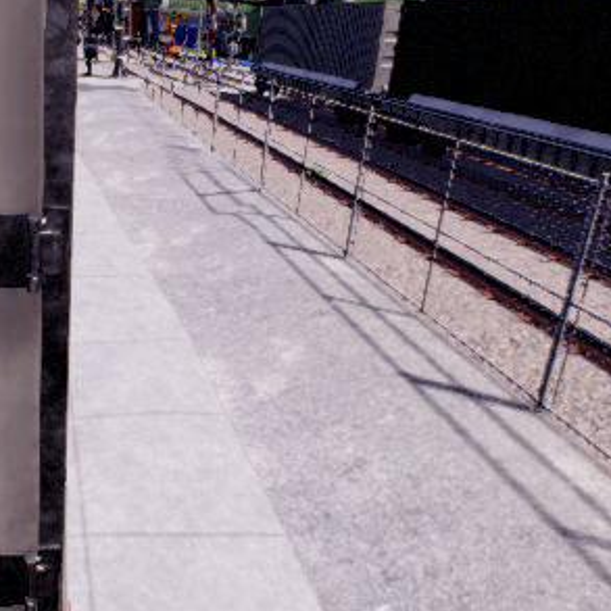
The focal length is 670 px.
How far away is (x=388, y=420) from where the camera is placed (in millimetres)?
6336

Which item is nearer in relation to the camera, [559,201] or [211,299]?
[211,299]

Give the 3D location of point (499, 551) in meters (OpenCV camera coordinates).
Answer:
(1.24, 1.63, 5.01)

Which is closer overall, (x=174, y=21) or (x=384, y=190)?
(x=384, y=190)

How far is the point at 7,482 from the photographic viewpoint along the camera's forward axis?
1.94 m

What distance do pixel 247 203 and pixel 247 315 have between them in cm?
518

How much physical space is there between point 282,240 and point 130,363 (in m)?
5.07

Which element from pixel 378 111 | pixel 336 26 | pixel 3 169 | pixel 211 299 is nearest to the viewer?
pixel 3 169

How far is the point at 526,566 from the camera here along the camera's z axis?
489 centimetres

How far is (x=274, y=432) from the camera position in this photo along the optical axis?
6.21m

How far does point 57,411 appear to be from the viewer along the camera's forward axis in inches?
74.5

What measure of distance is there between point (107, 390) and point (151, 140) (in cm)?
1421

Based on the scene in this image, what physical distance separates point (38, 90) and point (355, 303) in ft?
23.5

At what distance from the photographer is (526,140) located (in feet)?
47.2

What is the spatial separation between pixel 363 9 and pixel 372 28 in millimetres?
959

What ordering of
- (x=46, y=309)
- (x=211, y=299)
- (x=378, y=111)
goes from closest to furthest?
(x=46, y=309) < (x=211, y=299) < (x=378, y=111)

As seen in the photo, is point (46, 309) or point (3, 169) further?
point (46, 309)

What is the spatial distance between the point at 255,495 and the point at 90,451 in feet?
3.98

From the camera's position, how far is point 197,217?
12.4 metres

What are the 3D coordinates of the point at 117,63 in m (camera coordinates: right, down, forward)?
(-9.90, -12.77, 32.93)

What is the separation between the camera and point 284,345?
25.2ft

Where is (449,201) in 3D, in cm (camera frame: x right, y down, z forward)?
(265, -208, 1350)

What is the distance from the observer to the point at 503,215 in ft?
45.5
